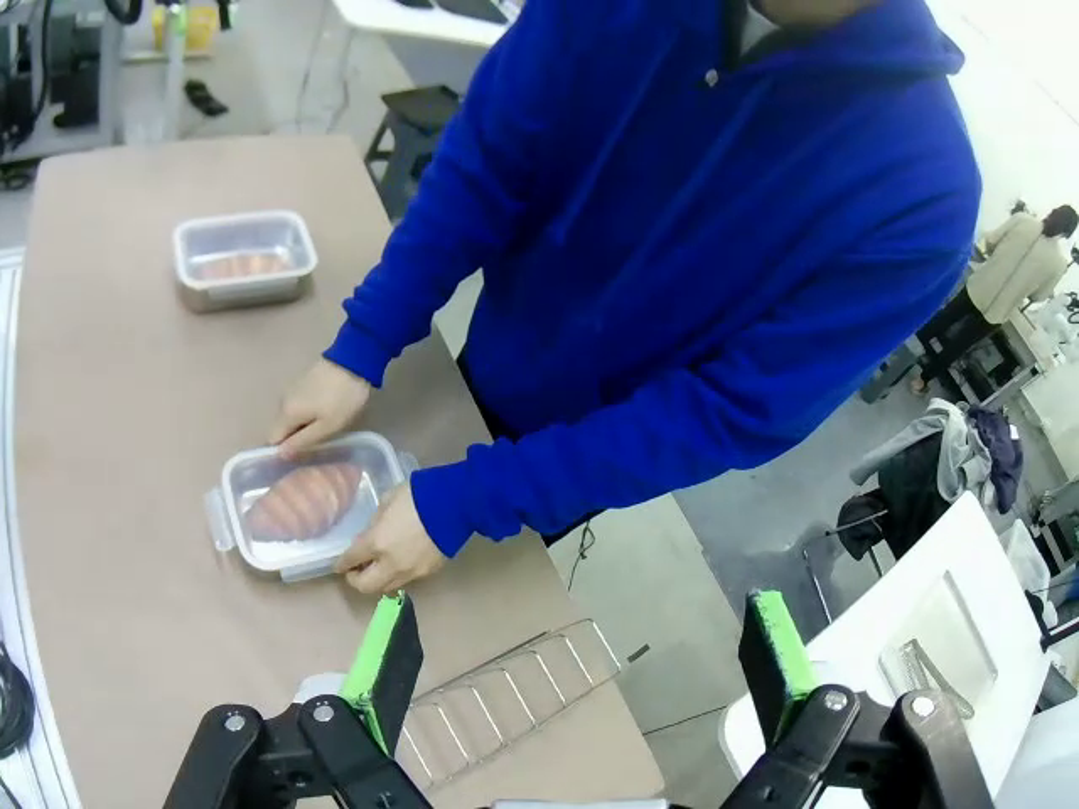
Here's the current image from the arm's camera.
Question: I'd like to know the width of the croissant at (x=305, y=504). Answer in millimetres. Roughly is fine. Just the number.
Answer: 77

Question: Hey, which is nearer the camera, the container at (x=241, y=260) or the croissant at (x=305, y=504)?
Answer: croissant

